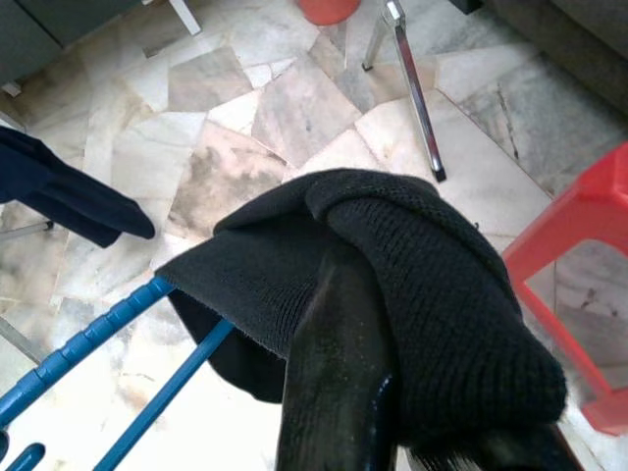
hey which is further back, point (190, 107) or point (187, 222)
Point (190, 107).
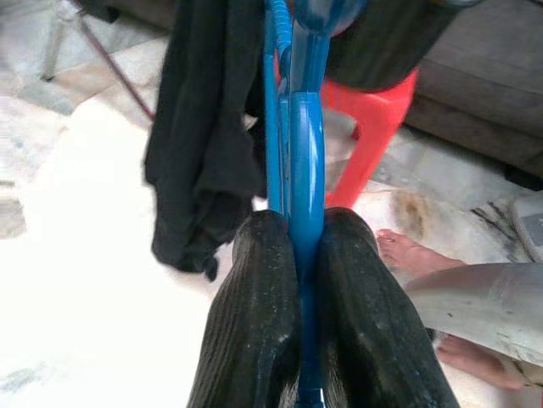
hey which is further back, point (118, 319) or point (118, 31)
Point (118, 31).
